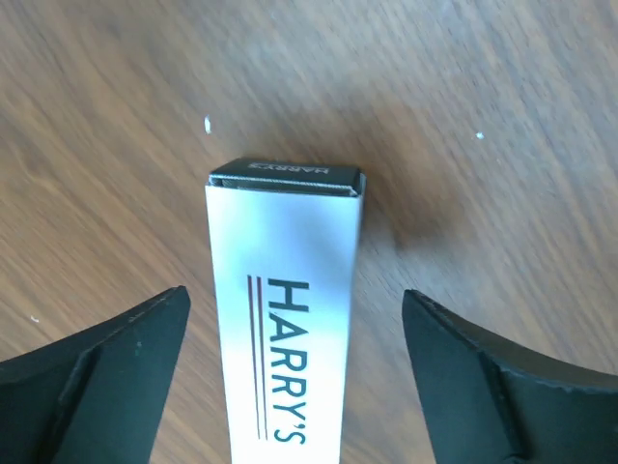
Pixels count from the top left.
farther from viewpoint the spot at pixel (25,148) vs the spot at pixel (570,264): the spot at pixel (25,148)
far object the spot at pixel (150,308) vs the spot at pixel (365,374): the spot at pixel (365,374)
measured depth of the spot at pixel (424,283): 174 mm
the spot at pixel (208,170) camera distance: 171 mm
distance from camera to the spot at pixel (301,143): 158 mm
